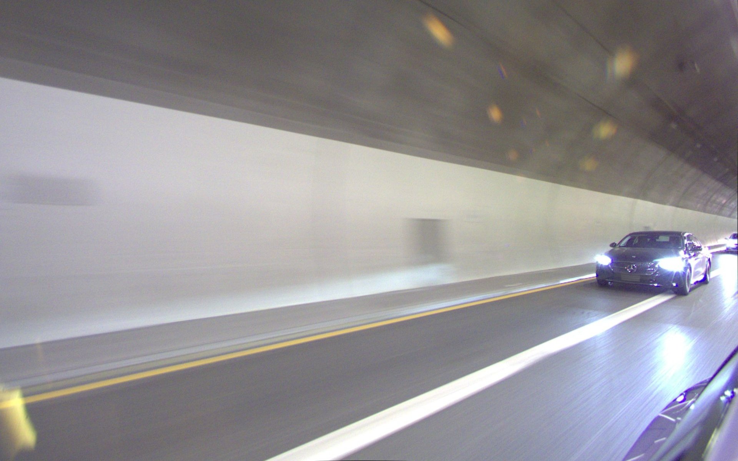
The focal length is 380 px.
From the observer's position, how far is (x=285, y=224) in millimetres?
6887

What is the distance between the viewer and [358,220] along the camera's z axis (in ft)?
26.2

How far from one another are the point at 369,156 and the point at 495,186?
5.04 metres

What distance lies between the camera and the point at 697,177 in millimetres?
25614

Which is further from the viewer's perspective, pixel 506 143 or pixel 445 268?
pixel 506 143

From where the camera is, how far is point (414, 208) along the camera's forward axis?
30.0ft

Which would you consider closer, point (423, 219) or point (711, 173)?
point (423, 219)

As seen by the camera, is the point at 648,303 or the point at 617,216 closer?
the point at 648,303

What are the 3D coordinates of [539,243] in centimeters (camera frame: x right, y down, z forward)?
(601, 59, 1309)

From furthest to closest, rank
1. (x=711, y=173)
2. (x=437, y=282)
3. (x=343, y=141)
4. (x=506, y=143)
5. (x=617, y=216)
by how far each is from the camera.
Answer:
(x=711, y=173) → (x=617, y=216) → (x=506, y=143) → (x=437, y=282) → (x=343, y=141)

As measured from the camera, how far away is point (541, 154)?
1231 centimetres

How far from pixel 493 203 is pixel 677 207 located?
22863mm

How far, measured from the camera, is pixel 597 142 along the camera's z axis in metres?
14.1

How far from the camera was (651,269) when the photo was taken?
353 inches

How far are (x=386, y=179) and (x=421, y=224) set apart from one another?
4.99 feet

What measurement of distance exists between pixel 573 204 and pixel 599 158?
6.66 ft

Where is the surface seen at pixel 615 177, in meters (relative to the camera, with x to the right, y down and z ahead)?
(11.31, -2.12, 17.14)

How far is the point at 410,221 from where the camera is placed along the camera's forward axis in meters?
9.05

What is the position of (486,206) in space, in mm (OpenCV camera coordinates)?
(3568, -567, 11123)

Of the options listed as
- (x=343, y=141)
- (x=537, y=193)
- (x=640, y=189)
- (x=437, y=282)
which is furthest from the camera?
(x=640, y=189)

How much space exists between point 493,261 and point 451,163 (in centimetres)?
318

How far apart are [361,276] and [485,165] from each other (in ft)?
17.2

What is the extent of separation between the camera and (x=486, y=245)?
1101cm
